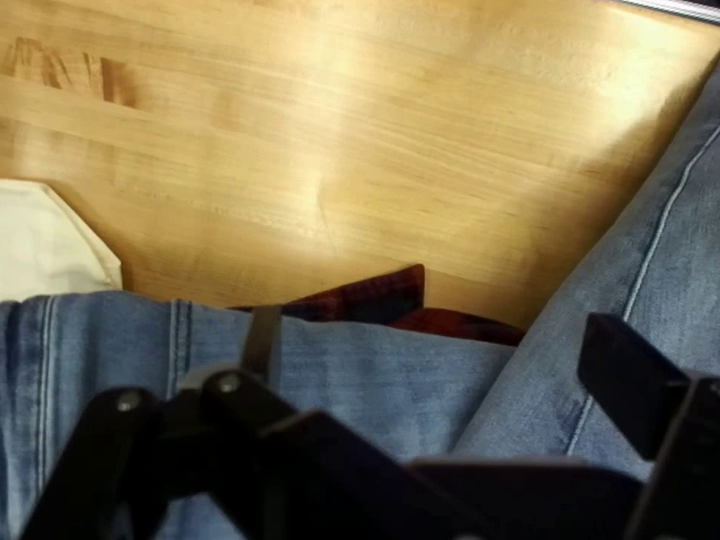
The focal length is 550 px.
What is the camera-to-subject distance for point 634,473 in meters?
0.25

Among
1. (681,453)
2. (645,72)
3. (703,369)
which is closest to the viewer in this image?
(681,453)

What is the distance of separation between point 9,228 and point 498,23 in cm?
35.3

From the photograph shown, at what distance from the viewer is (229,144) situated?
36.0 centimetres

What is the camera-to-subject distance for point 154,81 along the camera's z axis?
1.157 feet

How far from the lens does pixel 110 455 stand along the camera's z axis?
0.290ft

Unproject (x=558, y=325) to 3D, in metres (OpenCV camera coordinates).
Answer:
(0.100, 0.028, 0.284)

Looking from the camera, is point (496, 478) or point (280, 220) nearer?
point (496, 478)

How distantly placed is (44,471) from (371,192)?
0.796 ft

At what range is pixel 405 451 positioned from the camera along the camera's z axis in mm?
268

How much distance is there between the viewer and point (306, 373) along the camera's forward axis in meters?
0.28

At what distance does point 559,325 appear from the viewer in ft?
0.93

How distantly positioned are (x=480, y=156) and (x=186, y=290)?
219 millimetres

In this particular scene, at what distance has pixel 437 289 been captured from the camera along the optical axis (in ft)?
1.23

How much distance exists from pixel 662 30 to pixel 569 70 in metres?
0.06

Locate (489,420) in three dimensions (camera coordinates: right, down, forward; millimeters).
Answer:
(61, 72, 266)

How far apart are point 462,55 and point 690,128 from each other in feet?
0.45

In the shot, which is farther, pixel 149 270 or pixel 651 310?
pixel 149 270

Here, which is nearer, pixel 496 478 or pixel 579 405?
pixel 496 478

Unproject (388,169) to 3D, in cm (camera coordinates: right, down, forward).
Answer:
(1.8, -6.6, 35.9)

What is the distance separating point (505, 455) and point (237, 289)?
20.9cm

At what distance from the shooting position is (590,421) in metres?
0.26

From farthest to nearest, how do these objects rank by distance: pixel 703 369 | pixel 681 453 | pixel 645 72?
pixel 645 72 > pixel 703 369 > pixel 681 453
